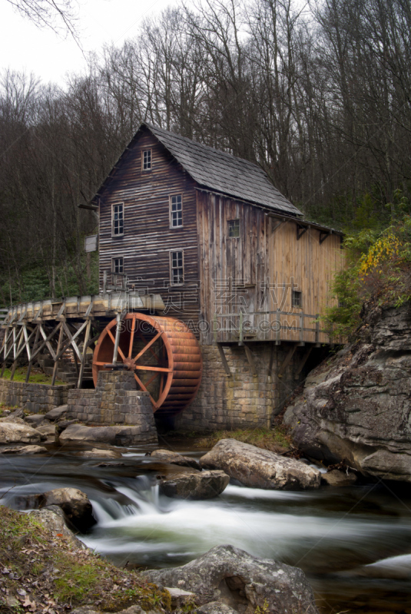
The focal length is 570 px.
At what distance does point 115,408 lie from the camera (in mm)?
16000

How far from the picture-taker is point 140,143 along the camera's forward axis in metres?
19.5

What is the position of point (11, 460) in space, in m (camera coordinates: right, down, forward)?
(-3.95, 3.14, 11.57)

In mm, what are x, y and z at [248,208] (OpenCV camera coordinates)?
(1304, -2992, 17188)

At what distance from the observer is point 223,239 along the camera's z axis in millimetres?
17469

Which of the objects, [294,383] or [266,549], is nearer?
[266,549]

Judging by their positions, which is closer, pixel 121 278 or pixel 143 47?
pixel 121 278

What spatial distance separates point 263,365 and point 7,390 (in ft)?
34.2

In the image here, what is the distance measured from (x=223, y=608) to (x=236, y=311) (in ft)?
40.8

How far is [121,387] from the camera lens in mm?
16125

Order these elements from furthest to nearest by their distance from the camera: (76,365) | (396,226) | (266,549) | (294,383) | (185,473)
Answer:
1. (76,365)
2. (294,383)
3. (396,226)
4. (185,473)
5. (266,549)

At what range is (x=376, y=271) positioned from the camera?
12320mm

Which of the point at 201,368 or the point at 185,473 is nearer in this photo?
the point at 185,473

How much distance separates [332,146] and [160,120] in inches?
375

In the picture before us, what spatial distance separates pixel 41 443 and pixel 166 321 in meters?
5.02

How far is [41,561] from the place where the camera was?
4.80 metres

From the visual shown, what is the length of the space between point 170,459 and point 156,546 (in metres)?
4.54

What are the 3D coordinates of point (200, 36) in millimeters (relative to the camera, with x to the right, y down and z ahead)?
(-266, -13417, 28094)

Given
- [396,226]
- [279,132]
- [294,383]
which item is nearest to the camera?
[396,226]

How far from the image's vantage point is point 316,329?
627 inches

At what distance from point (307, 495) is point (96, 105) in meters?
26.8

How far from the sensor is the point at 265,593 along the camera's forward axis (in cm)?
513

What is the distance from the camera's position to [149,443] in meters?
15.2
